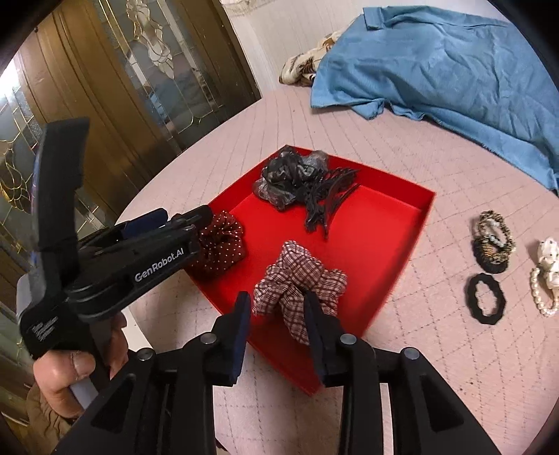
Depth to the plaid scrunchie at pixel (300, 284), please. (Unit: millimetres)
Maybe 172 millimetres.
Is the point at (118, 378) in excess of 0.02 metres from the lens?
Yes
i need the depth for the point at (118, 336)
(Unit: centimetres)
I'd say 10.9 centimetres.
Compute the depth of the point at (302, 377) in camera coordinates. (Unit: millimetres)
Roughly 151 millimetres.
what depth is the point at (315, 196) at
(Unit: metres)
It's about 0.229 metres away.
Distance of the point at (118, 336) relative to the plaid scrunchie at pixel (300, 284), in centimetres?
Around 14.8 centimetres.
